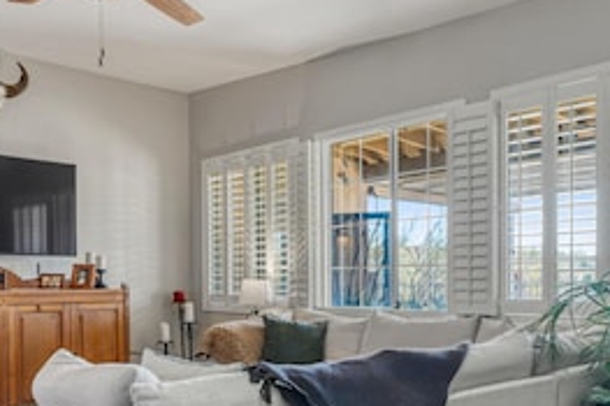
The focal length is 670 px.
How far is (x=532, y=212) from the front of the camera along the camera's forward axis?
3.97 m

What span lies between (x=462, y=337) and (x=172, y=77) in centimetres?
382

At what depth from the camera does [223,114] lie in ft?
21.3

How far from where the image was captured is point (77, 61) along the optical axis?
19.7ft

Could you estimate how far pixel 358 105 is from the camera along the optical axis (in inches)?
205

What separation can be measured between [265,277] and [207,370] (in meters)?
3.82

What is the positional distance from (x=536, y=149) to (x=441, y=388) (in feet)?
7.51

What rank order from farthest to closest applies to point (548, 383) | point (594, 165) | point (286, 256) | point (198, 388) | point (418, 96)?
1. point (286, 256)
2. point (418, 96)
3. point (594, 165)
4. point (548, 383)
5. point (198, 388)

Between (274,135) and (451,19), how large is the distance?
192 cm

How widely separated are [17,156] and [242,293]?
2.11 m

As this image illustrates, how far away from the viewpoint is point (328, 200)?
5.44 metres

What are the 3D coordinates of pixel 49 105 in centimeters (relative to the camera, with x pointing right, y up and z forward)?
(-205, 74, 609)

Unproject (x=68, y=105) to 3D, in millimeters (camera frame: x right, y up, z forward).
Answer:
(-1940, 760, 6186)

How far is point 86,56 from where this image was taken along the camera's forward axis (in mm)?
5878

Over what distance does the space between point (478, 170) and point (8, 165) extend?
3.66 metres

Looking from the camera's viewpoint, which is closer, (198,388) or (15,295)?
(198,388)

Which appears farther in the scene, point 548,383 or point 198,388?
point 548,383

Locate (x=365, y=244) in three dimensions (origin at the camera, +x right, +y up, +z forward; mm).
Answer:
(472, -329, 5091)

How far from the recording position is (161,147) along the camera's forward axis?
22.1ft

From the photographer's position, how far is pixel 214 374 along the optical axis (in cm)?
189

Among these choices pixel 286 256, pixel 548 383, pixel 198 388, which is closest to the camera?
pixel 198 388

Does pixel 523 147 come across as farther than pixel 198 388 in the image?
Yes

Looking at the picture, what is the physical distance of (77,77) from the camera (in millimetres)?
6272
